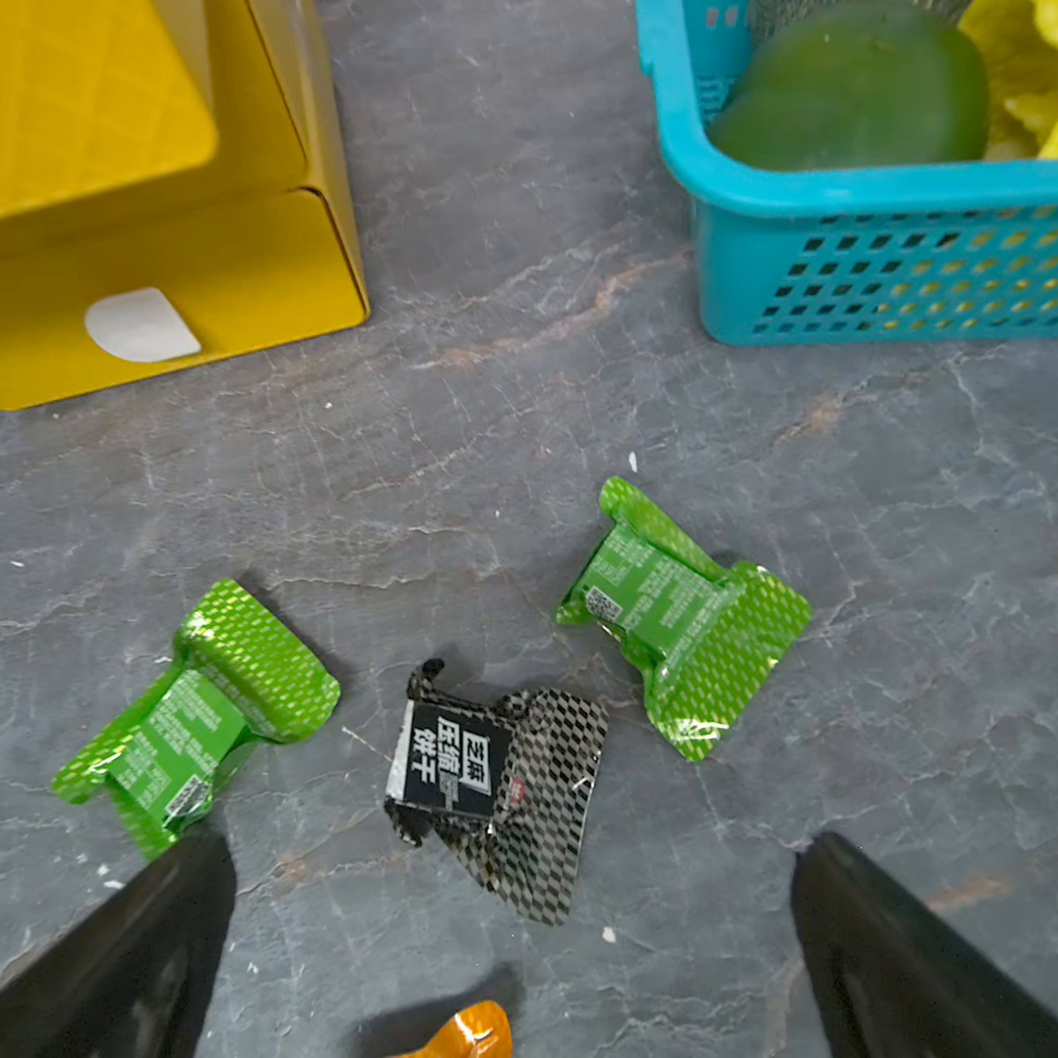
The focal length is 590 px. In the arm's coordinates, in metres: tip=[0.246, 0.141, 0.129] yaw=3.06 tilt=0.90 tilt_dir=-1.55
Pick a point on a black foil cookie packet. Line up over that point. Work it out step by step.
Black foil cookie packet: pixel (487, 778)
Where the gripper would land: (556, 840)
Gap right in the image ~ -0.022 m
Gap up in the image ~ 0.017 m
Image right, in the arm's axes = (cos(yaw), sin(yaw)) = (cos(3.06), sin(3.06)) = (-0.997, 0.082)
Image up, in the arm's axes = (-sin(yaw), cos(yaw)) = (-0.082, -0.997)
Move = gap right * image right + gap up * image up = -0.022 * (-0.997, 0.082) + 0.017 * (-0.082, -0.997) = (0.021, -0.019) m
Target = tip + move = (0.246, 0.141) + (0.021, -0.019) = (0.267, 0.122) m
Length of the move = sqrt(0.021**2 + (-0.019)**2) = 0.028 m
Lined up before the move (within 0.02 m)? 0.028 >= 0.02, so no
